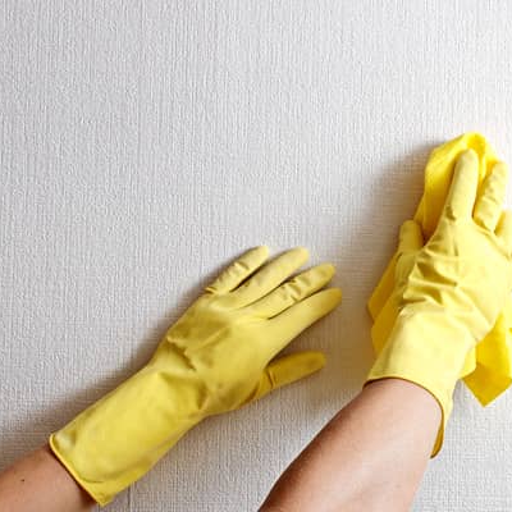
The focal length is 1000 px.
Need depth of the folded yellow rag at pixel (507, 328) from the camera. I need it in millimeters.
I'd estimate 871 millimeters.

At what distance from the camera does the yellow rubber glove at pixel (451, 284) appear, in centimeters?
Its depth is about 84 centimeters.

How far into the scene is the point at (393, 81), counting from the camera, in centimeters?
Its depth is about 90 centimeters.

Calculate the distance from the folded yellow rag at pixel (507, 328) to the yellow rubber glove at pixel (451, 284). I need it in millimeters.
Close to 73 millimeters.

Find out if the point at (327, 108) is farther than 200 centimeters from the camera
no

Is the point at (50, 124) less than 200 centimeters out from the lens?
yes

